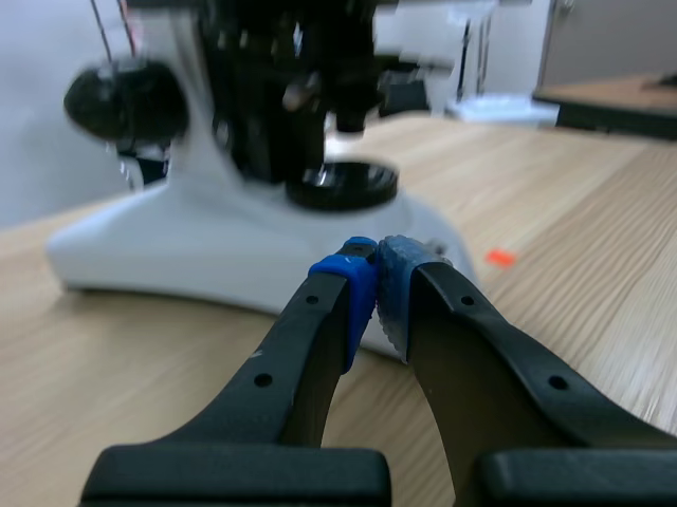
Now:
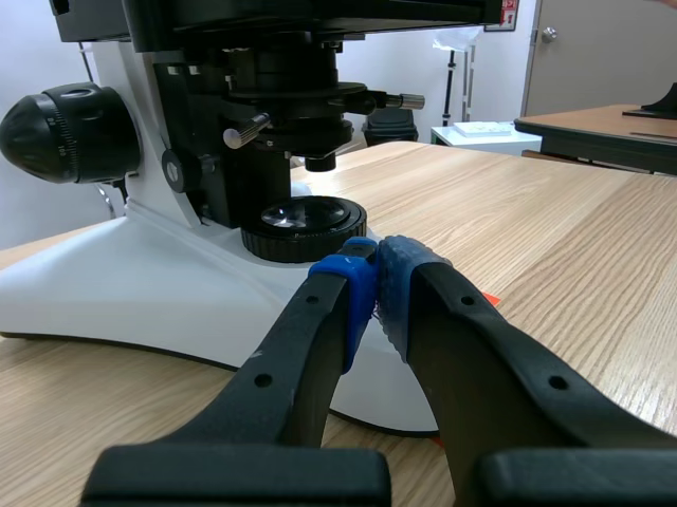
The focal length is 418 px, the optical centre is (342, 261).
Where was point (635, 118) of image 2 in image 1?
[654, 90]
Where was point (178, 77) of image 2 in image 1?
[226, 47]
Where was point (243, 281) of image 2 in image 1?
[288, 232]
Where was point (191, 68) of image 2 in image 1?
[240, 38]
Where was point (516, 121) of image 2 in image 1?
[534, 94]
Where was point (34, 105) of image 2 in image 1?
[95, 77]
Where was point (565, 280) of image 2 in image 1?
[579, 241]
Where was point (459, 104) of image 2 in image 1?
[473, 78]
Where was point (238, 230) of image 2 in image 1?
[279, 190]
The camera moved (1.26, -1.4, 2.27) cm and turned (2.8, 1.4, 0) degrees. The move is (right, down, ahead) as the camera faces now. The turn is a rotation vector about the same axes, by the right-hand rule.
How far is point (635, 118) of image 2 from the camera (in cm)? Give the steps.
Same point in image 1: (654, 90)
Lens distortion: small
With the camera's turn undone = (654, 90) rotated by (-2.8, -1.4, 0) degrees = (633, 116)
Parallax in x = 633 - 635 = -2 px, too small to triangulate
Depth ≈ 90.0 cm
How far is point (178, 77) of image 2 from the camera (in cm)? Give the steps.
Same point in image 1: (226, 47)
Lens distortion: small
With the camera's turn undone = (226, 47) rotated by (-2.8, -1.4, 0) degrees = (218, 71)
Parallax in x = 218 - 178 = 40 px
Pixels from centre = 218 - 342 = -124 px
Depth = (focal length * move right - pixels from centre * move ahead) / parallax = (418 * 1.26 - (-124) * 2.27) / 40 = (526.68 - (-281.48)) / 40 = 808.16 / 40 = 20.2 cm
